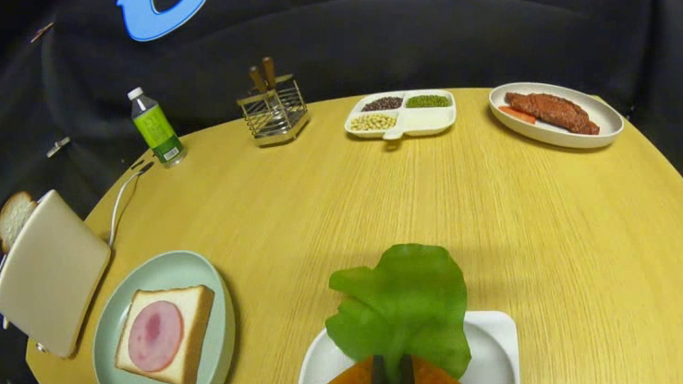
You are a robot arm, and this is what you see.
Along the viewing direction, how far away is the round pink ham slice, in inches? ~8.2 in
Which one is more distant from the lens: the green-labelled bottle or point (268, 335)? the green-labelled bottle
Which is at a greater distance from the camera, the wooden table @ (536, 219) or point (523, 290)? the wooden table @ (536, 219)
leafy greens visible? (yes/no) yes
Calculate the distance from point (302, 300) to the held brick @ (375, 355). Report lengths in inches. I can't see the held brick here.
